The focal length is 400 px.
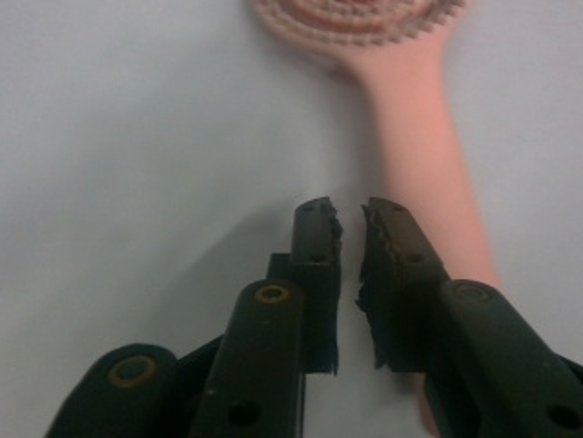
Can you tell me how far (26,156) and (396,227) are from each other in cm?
12.0

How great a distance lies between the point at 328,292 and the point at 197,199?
69mm

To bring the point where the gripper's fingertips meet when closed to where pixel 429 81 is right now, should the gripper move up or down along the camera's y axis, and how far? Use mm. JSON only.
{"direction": "up", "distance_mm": 41}

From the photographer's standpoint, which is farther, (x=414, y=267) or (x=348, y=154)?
(x=348, y=154)

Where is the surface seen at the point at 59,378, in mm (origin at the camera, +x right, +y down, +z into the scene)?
(-74, 51, 129)

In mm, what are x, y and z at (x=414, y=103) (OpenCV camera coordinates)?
(29, -27, 92)

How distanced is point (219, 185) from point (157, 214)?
2.2cm

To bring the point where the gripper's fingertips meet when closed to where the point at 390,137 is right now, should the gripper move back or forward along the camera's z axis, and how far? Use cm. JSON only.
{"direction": "back", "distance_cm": 2.1}

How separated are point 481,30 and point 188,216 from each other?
0.372ft

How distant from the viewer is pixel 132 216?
0.130 metres

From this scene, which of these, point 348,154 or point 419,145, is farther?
point 348,154

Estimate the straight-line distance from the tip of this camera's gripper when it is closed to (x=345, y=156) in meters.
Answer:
0.031

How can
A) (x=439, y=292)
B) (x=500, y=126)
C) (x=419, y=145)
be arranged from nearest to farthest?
(x=439, y=292), (x=419, y=145), (x=500, y=126)

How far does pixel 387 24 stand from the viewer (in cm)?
9.8

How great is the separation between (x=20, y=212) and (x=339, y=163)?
0.341 feet

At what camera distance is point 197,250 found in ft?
0.421

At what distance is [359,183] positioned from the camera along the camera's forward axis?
0.121 metres

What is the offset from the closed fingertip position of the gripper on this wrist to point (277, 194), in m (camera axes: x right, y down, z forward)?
(-0.020, -0.016, 0.015)

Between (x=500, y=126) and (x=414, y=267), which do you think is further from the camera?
(x=500, y=126)

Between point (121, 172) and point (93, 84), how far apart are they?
1.18 inches

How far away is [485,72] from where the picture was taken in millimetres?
126

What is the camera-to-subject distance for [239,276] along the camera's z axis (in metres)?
0.128

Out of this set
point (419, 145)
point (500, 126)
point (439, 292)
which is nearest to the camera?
point (439, 292)

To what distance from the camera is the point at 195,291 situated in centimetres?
12.8

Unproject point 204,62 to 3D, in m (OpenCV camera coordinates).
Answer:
(-0.028, -0.051, 0.130)

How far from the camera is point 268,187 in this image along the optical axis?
128 mm

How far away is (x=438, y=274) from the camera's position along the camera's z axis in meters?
0.072
